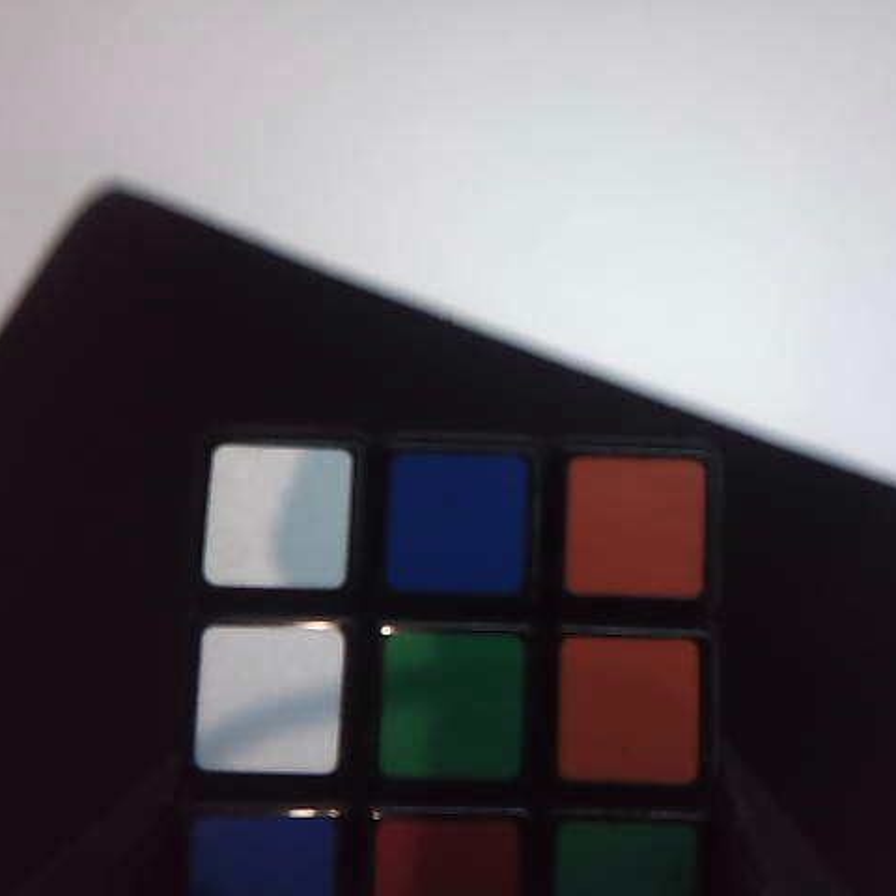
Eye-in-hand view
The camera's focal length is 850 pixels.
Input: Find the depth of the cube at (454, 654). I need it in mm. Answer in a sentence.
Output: The depth of the cube at (454, 654) is 94 mm.
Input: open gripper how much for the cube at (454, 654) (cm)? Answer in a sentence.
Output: A gripper closing on the cube at (454, 654) needs an opening of about 1.5 cm.
